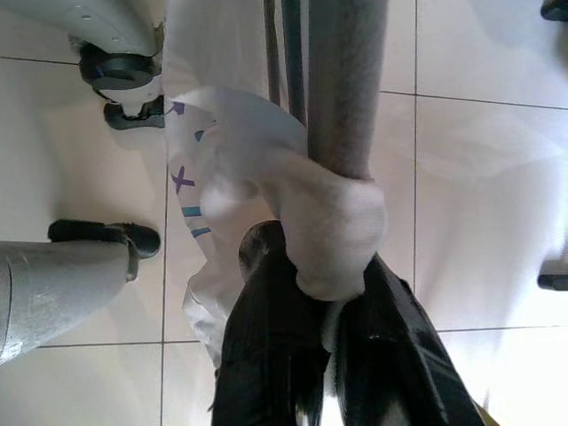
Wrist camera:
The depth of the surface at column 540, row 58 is 0.87 meters.
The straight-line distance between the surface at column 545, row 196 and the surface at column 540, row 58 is 0.34 meters.
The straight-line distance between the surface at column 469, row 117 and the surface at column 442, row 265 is 0.36 meters.
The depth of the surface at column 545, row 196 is 0.87 meters.
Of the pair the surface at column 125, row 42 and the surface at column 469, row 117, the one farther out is the surface at column 469, row 117.
